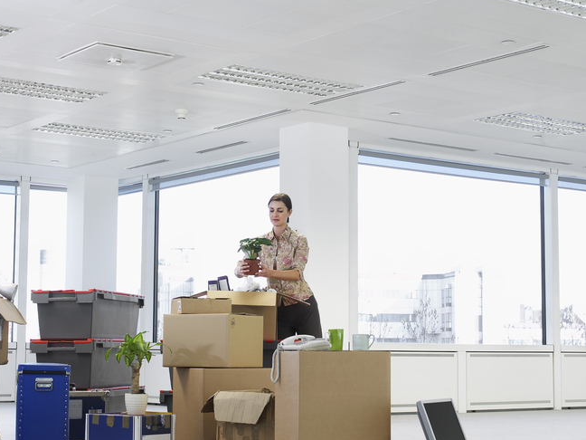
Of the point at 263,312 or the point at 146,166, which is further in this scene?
the point at 146,166

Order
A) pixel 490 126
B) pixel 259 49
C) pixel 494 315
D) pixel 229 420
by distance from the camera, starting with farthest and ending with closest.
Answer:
1. pixel 494 315
2. pixel 490 126
3. pixel 259 49
4. pixel 229 420

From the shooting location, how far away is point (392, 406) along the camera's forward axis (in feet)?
28.3

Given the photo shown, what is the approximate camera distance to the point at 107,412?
5900 mm

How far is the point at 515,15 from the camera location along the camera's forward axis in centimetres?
529

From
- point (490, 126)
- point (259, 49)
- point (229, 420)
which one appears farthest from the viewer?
point (490, 126)

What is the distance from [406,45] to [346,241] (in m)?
2.68

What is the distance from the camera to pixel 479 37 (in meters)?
5.68

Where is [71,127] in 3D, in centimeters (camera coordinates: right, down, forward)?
(-204, -86, 836)

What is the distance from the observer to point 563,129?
839 cm

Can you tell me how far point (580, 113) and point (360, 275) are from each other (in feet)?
8.48

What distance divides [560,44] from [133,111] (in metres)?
3.61

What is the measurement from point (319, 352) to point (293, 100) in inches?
135

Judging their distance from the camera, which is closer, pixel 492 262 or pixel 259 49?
pixel 259 49

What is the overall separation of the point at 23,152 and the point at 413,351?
4526mm

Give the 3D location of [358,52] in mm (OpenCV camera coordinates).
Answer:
(433, -1109, 6017)

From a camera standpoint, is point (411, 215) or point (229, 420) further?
point (411, 215)

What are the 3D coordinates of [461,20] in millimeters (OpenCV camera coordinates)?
(995, -1176, 5376)

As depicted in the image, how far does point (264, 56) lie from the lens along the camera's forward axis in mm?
6138

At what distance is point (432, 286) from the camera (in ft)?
30.8

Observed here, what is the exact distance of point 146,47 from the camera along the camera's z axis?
5.94 m

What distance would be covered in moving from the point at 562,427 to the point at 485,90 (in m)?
2.86

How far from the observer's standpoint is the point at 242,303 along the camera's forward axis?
5433mm
